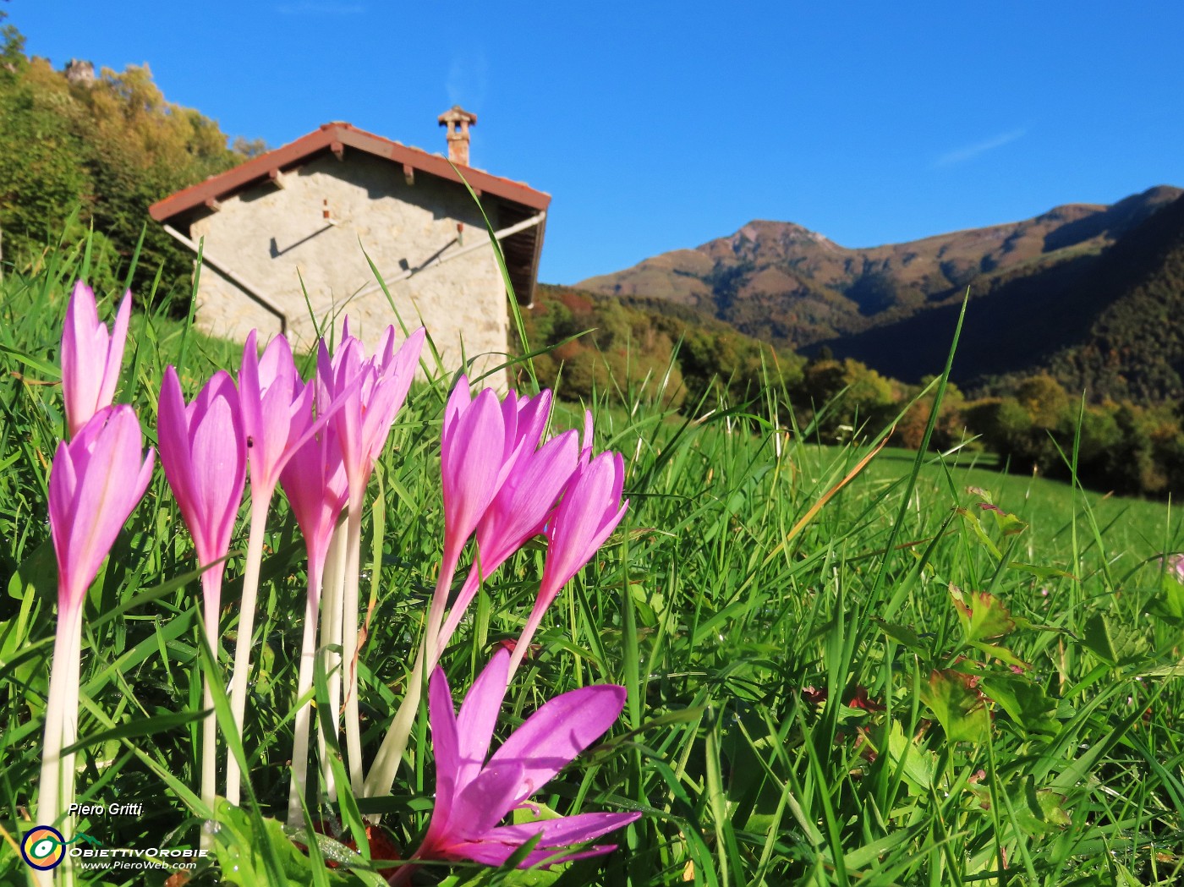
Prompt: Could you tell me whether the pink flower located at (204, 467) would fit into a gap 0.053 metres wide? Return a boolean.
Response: True

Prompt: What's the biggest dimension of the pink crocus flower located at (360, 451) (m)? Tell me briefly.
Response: I'd guess 0.171 metres.

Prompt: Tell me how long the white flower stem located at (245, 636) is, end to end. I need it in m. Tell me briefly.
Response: I'd put the white flower stem located at (245, 636) at 0.102 metres.

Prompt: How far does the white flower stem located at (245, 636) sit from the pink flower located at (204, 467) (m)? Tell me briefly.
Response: Estimated: 0.058 metres.

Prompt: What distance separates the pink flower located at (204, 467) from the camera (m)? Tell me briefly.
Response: About 0.287 metres from the camera.

